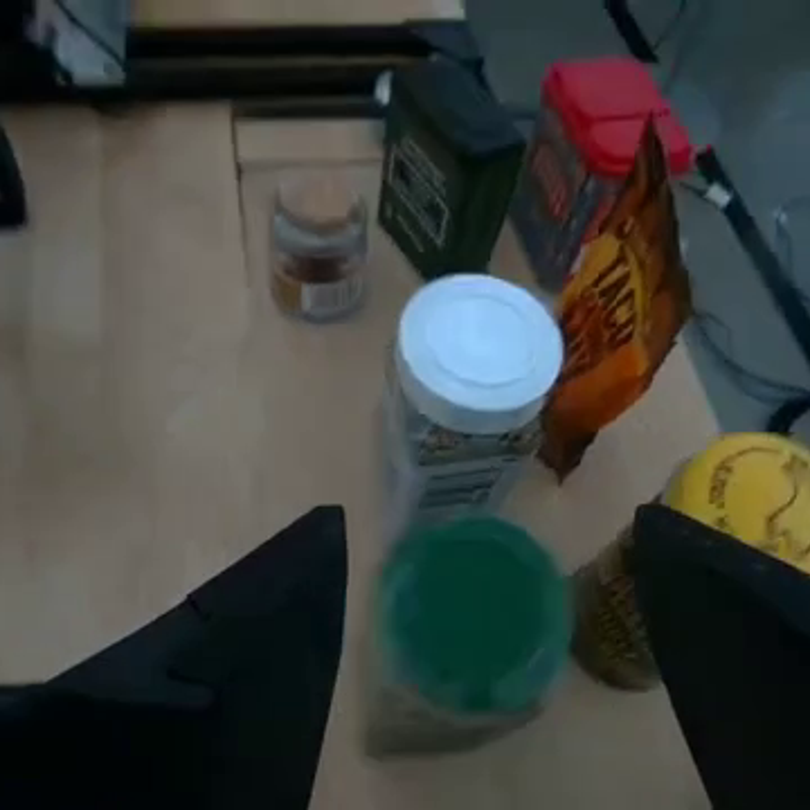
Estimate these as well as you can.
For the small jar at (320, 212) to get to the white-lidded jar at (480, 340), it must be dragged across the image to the right.
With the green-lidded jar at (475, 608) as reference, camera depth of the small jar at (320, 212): farther.
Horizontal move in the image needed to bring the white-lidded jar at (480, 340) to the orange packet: right.
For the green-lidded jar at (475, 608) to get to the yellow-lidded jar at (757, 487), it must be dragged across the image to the right.
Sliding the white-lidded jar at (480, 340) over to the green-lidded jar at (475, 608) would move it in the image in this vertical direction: down.
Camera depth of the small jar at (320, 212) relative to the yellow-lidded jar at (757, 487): farther.
